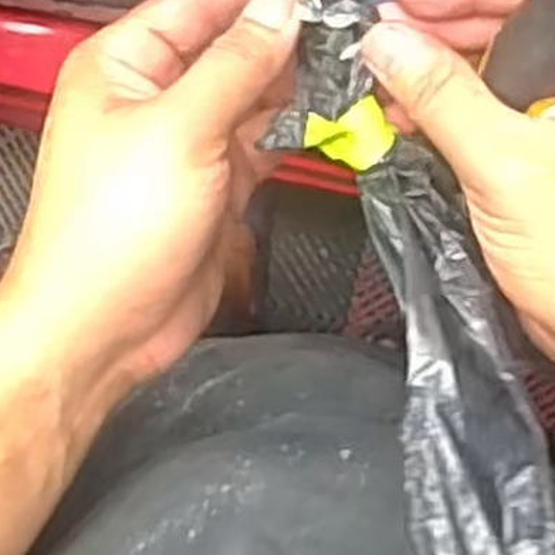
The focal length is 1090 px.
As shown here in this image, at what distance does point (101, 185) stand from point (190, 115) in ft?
0.11

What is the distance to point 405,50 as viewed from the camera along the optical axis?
34.3 centimetres

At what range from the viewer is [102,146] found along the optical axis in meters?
0.33

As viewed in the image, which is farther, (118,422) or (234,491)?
(118,422)

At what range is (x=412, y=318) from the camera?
1.109ft

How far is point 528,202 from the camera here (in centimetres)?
33.4

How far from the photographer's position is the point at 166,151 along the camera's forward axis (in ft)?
1.05

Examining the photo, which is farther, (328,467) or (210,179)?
(328,467)

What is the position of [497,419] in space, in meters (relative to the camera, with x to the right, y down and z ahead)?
(0.065, 0.042, 0.333)

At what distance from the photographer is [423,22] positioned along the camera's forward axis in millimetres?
356

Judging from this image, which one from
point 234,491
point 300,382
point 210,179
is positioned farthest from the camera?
point 300,382

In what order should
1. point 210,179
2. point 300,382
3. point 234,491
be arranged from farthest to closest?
point 300,382
point 234,491
point 210,179

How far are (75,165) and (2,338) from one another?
58 mm

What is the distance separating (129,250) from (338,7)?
10.7 cm

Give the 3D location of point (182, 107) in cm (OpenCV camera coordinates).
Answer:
(-2.8, -5.1, 32.3)

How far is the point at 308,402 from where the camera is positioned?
1.710 ft

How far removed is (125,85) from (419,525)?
16.0 centimetres

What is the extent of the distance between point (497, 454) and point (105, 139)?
0.15m

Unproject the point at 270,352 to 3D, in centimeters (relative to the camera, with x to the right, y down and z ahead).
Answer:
(-0.4, 4.2, 60.9)

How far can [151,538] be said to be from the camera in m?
0.37

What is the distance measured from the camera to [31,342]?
32.7cm

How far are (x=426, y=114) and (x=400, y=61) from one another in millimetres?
19

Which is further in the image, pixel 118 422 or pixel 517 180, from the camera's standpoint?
pixel 118 422
